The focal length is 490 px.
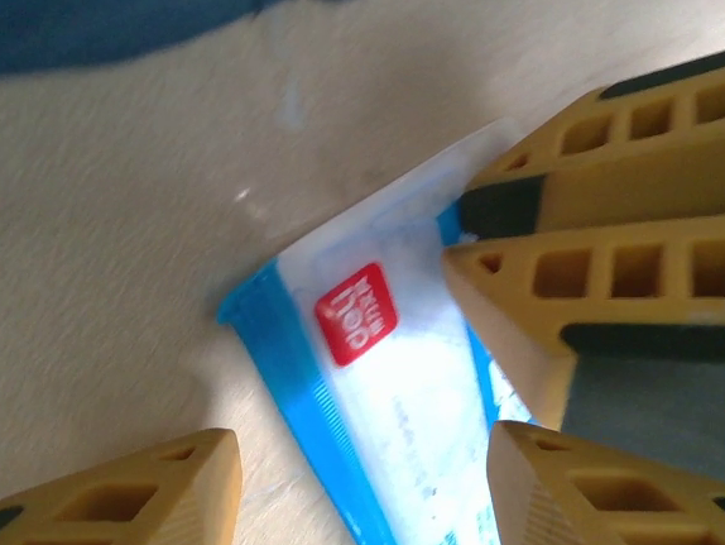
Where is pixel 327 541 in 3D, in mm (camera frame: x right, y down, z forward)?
(-10, 74, 135)

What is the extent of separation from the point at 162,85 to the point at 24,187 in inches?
0.90

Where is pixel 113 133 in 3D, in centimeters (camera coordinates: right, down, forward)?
(-3.5, -1.9, 6.7)

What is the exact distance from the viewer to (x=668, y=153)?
0.283 feet

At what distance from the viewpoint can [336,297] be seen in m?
0.103

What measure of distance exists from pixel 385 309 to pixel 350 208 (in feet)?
0.090

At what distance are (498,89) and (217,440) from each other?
0.314ft

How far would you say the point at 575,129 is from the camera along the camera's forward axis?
0.106 m

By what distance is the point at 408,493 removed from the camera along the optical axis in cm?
14.7

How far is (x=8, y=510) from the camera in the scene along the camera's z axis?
64 mm

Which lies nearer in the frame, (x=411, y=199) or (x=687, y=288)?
(x=687, y=288)

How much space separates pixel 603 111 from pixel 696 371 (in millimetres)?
60

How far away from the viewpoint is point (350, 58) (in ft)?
0.285

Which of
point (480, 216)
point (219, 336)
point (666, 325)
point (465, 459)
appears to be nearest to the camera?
point (666, 325)

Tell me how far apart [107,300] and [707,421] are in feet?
0.303

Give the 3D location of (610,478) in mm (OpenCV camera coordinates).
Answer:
(36, 30, 72)

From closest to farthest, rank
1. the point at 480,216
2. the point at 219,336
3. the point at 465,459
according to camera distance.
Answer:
the point at 219,336 < the point at 480,216 < the point at 465,459

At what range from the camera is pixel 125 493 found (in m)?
0.073

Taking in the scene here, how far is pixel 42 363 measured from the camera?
7.2cm

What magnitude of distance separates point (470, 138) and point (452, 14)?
2.7cm

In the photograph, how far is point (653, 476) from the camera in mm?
69

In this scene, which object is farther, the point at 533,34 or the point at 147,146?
the point at 533,34

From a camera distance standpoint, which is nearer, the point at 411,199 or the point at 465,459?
the point at 411,199
